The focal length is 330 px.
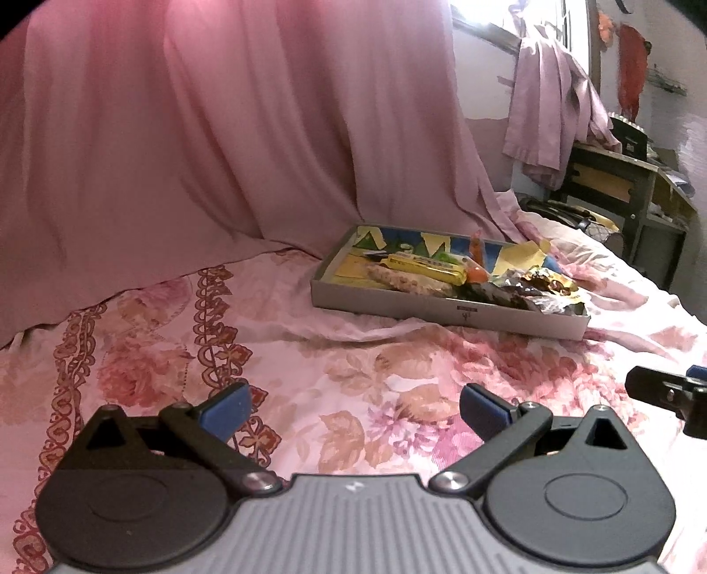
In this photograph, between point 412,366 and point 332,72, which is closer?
point 412,366

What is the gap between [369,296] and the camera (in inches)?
14.89

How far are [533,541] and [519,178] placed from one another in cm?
105.0

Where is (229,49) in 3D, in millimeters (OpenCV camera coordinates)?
(-197, -402, 364)

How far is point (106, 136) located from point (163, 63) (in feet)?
0.481

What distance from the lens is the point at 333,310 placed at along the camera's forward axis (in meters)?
0.394

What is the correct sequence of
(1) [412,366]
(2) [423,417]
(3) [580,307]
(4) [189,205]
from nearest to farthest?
(2) [423,417] → (1) [412,366] → (3) [580,307] → (4) [189,205]

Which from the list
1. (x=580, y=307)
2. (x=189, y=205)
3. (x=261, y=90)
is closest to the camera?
(x=580, y=307)

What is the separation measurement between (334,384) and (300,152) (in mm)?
436

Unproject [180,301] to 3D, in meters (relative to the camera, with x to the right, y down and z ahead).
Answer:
(-0.220, -0.007, 0.373)

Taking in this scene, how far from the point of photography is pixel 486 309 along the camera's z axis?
353 millimetres

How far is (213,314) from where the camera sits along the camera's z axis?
1.157 ft

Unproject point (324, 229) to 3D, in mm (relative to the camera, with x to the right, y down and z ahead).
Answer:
(-59, -149, 612)

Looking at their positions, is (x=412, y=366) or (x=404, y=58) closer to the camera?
(x=412, y=366)

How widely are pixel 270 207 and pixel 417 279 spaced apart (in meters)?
0.318

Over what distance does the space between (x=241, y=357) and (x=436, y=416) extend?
0.185 metres

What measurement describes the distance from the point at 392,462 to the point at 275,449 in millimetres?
87

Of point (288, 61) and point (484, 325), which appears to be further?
point (288, 61)

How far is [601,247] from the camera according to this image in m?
0.509

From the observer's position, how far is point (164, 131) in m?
0.412

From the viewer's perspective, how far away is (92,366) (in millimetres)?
250

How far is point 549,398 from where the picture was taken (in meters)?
0.285

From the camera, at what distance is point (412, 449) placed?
235 mm
